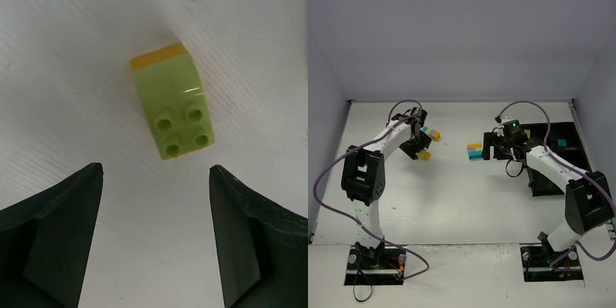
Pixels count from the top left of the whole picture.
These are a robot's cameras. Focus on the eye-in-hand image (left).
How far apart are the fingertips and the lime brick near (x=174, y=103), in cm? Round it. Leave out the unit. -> 4
